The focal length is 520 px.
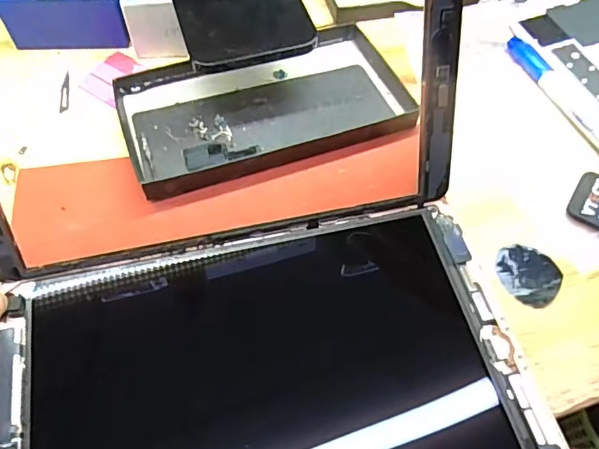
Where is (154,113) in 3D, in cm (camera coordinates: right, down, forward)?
(-9.3, -7.2, 32.8)

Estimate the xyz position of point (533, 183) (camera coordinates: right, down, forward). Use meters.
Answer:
(0.141, -0.025, 0.320)

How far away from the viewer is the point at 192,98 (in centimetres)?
33.5

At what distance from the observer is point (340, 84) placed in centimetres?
34.4

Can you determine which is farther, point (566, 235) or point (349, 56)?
point (349, 56)

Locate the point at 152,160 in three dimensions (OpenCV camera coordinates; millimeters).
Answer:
(-88, -38, 303)

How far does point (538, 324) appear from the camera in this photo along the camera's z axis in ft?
0.91

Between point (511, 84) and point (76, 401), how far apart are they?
0.53 metres

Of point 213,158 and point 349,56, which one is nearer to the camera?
point 213,158

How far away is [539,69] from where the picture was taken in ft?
1.17

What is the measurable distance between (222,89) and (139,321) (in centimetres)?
36.6

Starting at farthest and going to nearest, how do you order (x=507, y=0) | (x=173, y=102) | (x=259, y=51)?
(x=507, y=0) > (x=173, y=102) > (x=259, y=51)

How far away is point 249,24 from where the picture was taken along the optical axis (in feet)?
1.00

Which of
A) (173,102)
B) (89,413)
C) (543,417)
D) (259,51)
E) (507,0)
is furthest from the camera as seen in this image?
(89,413)

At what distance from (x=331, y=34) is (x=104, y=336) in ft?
1.36

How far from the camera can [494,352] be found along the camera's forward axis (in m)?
0.26

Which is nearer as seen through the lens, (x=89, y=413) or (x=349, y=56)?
(x=349, y=56)

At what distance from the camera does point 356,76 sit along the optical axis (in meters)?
0.35

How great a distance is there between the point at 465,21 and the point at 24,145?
12.48 inches

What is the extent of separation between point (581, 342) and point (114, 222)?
0.26 meters

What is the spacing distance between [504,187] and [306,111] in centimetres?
13.0

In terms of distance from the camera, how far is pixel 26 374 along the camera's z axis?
0.24 metres

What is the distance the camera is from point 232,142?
31.1cm
